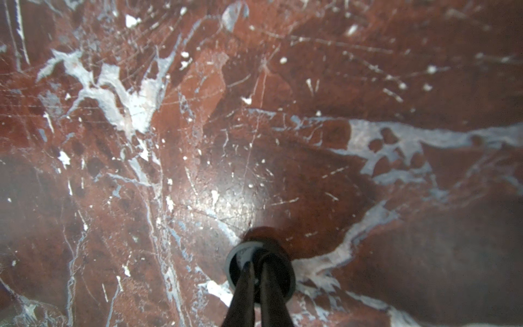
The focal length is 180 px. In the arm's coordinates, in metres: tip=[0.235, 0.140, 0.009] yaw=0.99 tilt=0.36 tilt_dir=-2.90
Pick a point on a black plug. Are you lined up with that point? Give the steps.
Black plug: at (234, 263)
Spot straight below the gripper: (256, 269)
Error right in the image: about -0.013 m
Error up in the image: about -0.002 m
Image right, in the arm's axes = (cos(yaw), sin(yaw)) = (cos(0.99), sin(0.99)) = (0.549, 0.836)
Image up, in the arm's axes = (-sin(yaw), cos(yaw)) = (-0.836, 0.549)
Move = error right * image right + error up * image up = -0.013 * (0.549, 0.836) + (-0.002) * (-0.836, 0.549) = (-0.005, -0.012) m
Target = tip + move = (0.235, 0.140) + (-0.005, -0.012) = (0.230, 0.128) m
Distance to move = sqrt((-0.005)^2 + (-0.012)^2) = 0.013 m
Lined up (within 0.02 m)? 0.013 < 0.02, so yes
